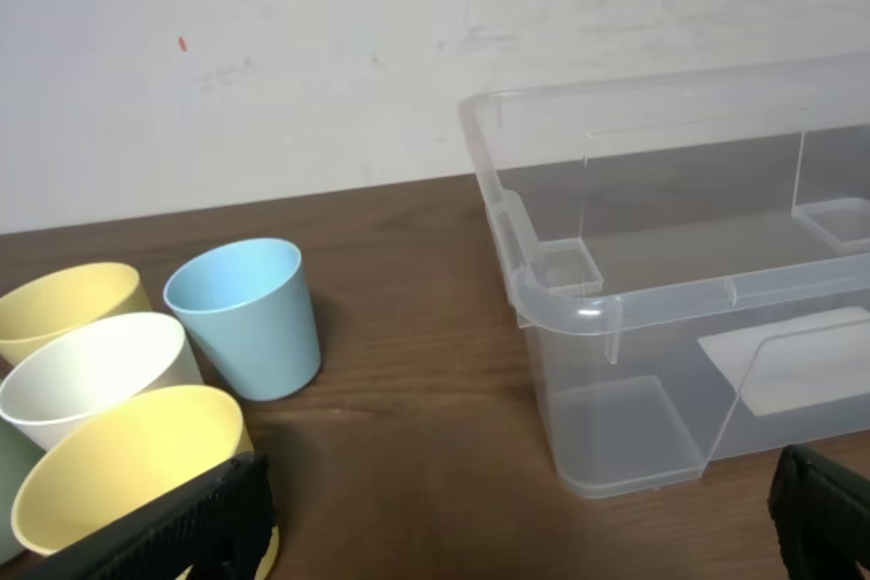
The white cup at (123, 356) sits 11.1 inches from the gripper's fingertips.
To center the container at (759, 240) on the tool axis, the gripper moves 8.4 inches to the right and 3.4 inches down.
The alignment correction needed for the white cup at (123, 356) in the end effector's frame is 8.3 inches to the left and 3.3 inches down.
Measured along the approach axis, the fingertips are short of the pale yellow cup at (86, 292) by 8.5 inches.
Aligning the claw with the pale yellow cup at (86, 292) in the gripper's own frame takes 10.4 inches to the left and 2.7 inches down.
